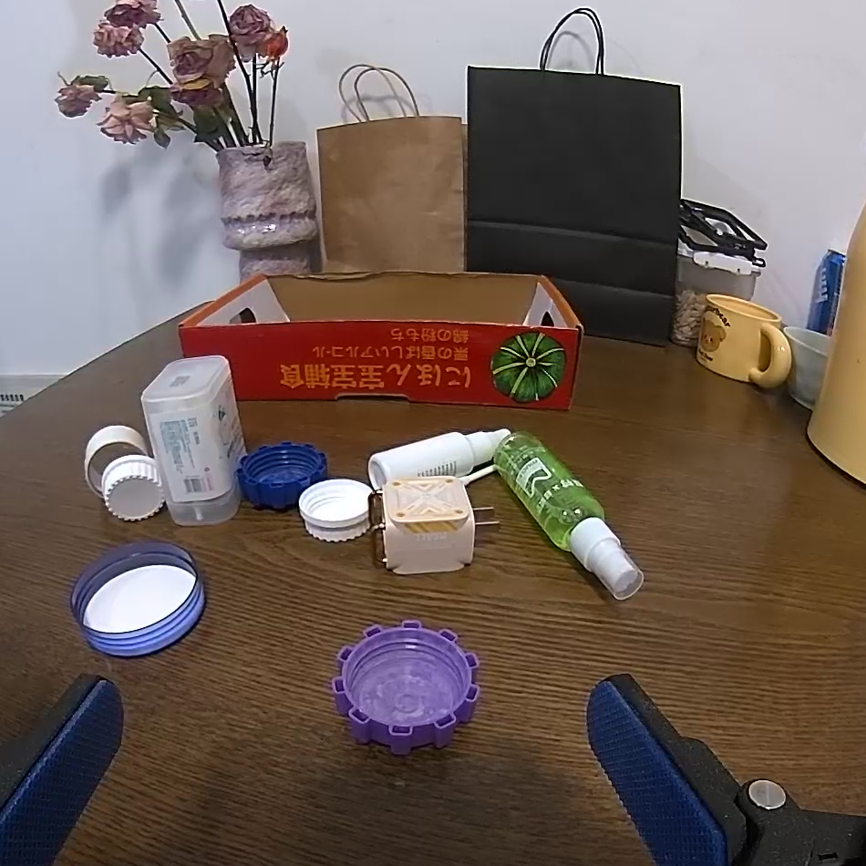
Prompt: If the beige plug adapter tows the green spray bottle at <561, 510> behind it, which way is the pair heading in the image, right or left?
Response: left

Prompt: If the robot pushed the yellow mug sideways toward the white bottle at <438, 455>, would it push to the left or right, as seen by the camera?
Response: left

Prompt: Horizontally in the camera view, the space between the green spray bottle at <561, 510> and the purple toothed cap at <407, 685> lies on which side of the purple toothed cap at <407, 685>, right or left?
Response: right

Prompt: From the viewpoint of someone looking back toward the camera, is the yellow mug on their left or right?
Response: left

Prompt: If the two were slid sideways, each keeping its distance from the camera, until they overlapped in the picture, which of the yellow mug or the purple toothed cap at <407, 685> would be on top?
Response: the purple toothed cap

